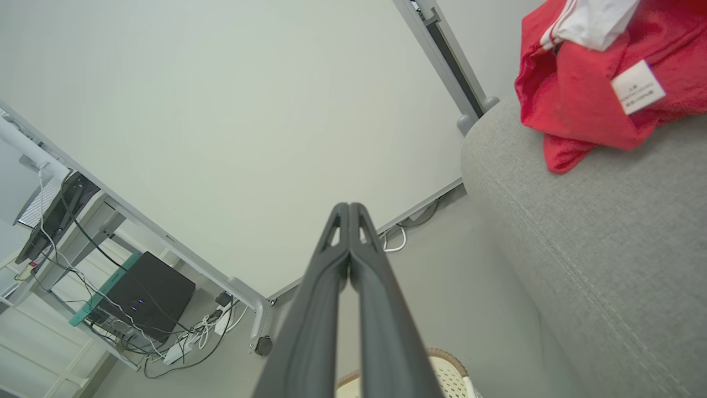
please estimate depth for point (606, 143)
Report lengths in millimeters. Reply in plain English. Point (606, 143) has a depth from the camera of 204 millimeters.
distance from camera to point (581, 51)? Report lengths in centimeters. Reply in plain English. The range from the camera to point (581, 51) is 20.8 centimeters.
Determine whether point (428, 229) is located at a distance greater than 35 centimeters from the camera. yes
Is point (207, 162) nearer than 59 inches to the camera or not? yes
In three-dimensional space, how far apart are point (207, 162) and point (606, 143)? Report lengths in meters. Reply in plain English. Between point (207, 162) and point (606, 143), the distance is 0.851 meters.
